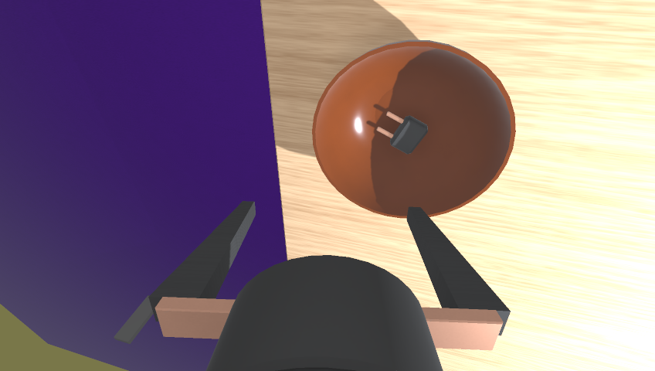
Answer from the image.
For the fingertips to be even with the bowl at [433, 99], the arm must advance 13.5 cm.
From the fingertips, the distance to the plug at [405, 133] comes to 15.1 cm.
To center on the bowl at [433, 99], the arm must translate right.
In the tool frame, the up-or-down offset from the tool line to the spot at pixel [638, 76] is 7.0 cm up.
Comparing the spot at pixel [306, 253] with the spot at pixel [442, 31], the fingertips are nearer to the spot at pixel [442, 31].
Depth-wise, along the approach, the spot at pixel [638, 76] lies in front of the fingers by 10.0 cm.
